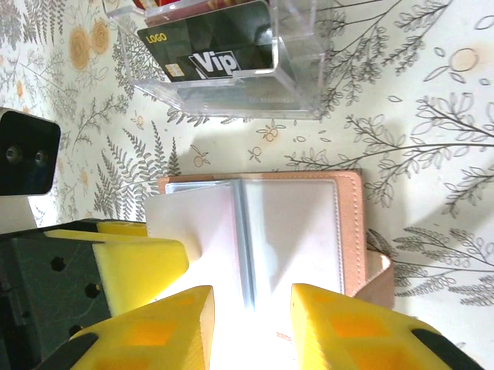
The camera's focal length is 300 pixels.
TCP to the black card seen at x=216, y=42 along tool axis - 91 millimeters.
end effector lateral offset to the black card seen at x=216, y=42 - Left by 16 millimeters.
